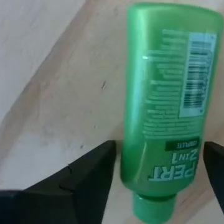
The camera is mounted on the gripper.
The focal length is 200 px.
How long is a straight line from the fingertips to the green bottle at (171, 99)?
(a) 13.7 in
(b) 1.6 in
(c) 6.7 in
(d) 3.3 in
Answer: (b) 1.6 in
